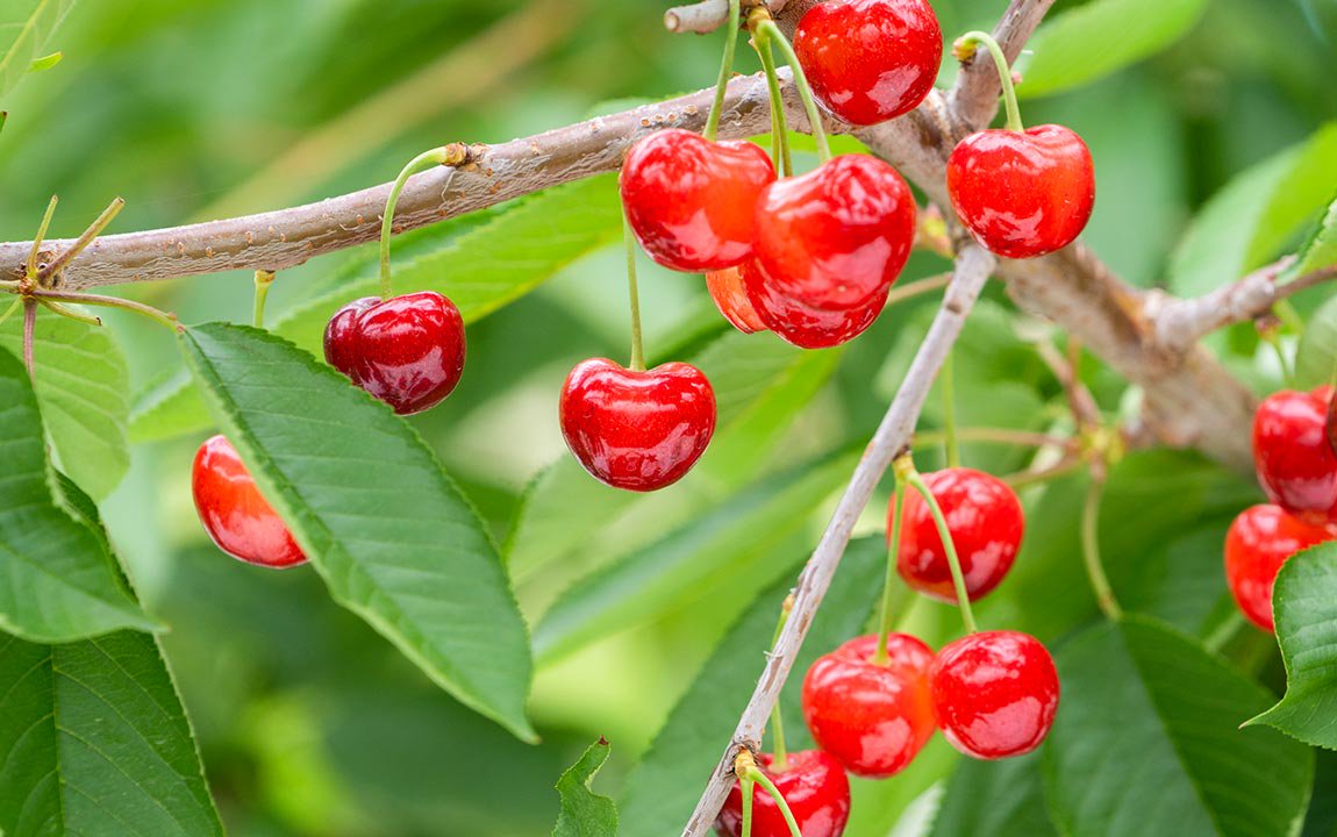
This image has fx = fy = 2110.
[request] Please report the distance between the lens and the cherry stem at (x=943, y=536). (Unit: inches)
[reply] ~13.6 inches
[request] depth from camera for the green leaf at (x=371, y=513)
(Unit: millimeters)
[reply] ~294 millimeters
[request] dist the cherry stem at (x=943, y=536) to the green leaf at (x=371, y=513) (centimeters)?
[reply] ~10.1 centimeters
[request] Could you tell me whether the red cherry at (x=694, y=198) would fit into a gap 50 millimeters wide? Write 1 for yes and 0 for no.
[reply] 1
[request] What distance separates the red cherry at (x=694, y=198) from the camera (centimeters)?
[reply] ~28.5 centimeters
